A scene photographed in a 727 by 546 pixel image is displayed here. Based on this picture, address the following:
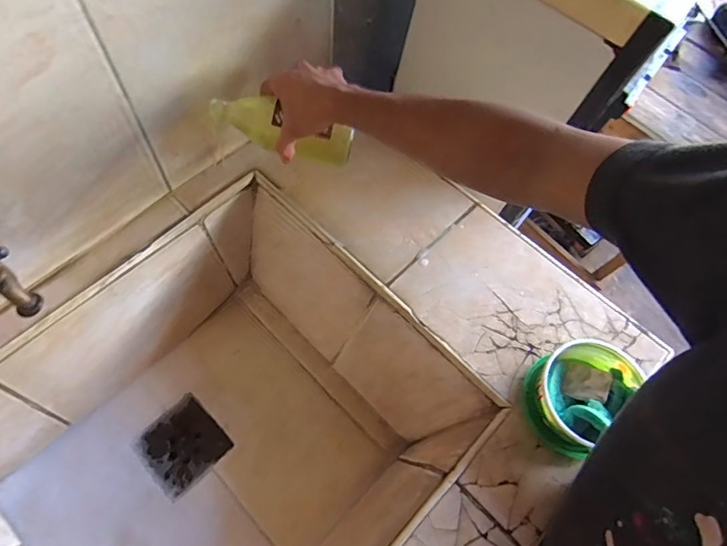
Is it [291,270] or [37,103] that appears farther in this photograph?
[291,270]

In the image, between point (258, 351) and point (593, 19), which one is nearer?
point (593, 19)

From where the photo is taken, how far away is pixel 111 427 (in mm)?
643

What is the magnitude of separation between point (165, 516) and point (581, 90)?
0.777 metres

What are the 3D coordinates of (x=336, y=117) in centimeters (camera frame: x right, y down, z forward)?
(-2.8, -15.6, 45.6)

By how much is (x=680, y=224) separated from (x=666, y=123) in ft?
3.374

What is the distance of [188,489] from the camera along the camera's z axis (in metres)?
0.611

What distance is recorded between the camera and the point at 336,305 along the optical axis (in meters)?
0.637

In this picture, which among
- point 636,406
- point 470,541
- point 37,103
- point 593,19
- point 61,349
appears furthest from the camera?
point 61,349

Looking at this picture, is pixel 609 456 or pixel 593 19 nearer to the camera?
pixel 609 456

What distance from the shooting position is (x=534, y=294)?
586 millimetres

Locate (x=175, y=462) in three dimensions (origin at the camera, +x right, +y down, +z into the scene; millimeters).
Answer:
(-269, 270, 630)

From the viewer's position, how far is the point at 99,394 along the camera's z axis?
641 mm

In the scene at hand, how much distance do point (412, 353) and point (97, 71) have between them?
18.15 inches

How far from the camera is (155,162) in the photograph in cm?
56.2

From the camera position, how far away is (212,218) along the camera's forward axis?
63.1cm

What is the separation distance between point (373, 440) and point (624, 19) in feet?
1.956

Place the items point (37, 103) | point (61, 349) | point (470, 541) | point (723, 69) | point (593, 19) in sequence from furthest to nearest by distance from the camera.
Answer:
point (723, 69) > point (61, 349) > point (593, 19) > point (470, 541) > point (37, 103)

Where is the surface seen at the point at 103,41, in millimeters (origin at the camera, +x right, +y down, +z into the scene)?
(-242, -213, 414)

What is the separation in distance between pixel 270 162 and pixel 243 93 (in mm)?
96

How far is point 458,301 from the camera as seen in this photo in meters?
0.573

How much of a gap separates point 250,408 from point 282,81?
0.455m

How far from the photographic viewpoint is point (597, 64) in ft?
1.756
